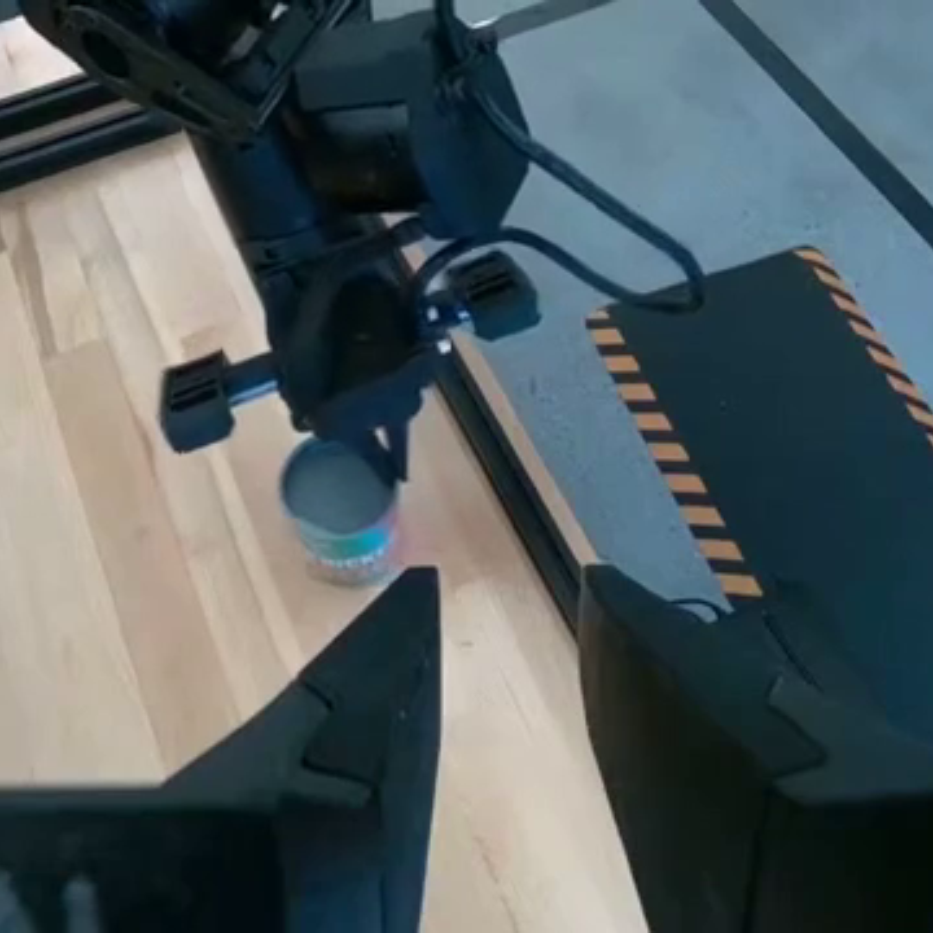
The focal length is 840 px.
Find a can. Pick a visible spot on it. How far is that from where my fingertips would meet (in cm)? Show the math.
Where the fingertips would meet: pixel (513, 604), depth ≈ 10.9 cm
Can: pixel (340, 496), depth ≈ 43.5 cm
Ahead = object depth - fingertip depth = 43.5 - 10.9 = 32.6 cm
Right of the fingertips ≈ -5.8 cm
Down from the fingertips ≈ -0.1 cm
Straight-line distance = sqrt(ahead^2 + right^2 + down^2) = sqrt(32.6^2 + (-5.8)^2 + (-0.1)^2) = 33.1 cm
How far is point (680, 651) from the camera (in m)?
0.078
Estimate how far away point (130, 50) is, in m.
0.276
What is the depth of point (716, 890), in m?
0.066
